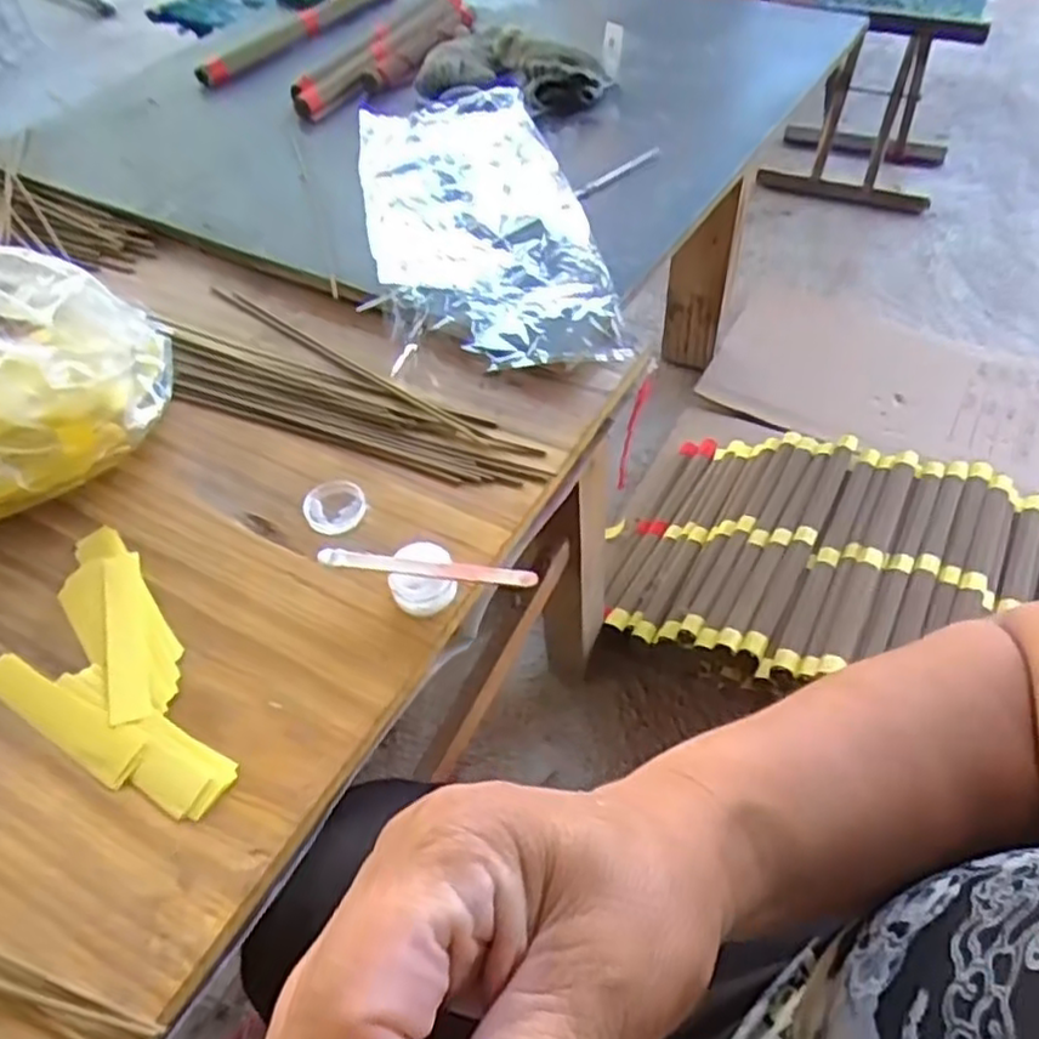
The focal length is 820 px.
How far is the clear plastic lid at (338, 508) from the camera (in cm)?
51.9
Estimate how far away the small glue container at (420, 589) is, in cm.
46.7
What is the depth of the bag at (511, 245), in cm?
70.0
